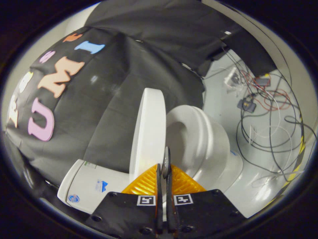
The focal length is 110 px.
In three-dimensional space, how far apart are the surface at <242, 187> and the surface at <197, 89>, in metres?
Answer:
Around 0.885 metres.
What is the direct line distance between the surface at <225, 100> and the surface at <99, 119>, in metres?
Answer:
About 0.776 metres, straight-line.
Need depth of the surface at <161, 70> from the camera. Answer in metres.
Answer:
It's 0.753 metres away.
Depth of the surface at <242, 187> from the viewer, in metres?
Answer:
About 0.224 metres.
